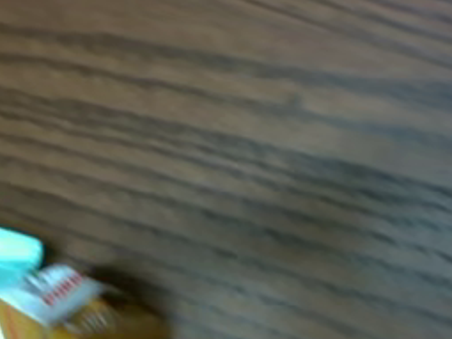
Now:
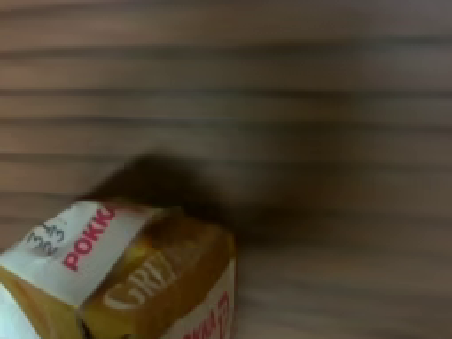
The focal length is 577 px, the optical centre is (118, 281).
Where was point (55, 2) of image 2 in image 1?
[271, 263]
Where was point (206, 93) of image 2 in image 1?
out of view
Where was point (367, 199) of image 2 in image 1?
out of view
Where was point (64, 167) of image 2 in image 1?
out of view
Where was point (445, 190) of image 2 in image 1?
out of view
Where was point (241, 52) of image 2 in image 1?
out of view
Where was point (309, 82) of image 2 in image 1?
out of view
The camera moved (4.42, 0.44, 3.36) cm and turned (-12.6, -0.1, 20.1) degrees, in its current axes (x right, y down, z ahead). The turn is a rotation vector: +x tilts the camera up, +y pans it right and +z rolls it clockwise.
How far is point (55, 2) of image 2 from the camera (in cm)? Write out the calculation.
Same point in image 1: (271, 263)
Lens distortion: small
Without the rotation = (271, 263) rotated by (12.6, 0.1, -20.1) degrees = (240, 81)
Shift in x = 240 − 55 = 185 px
Pixels from centre = 240 − 118 = 122 px
Depth = (focal length × move right − pixels from centre × move ahead) / shift = (577 × 4.42 − 122 × 3.36) / 185 = (2550.34 − 409.92) / 185 = 2140.42 / 185 = 11.6 cm
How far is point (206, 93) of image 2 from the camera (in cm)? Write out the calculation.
Same point in image 1: out of view, so can't triangulate
Estimated depth ≈ 11.4 cm
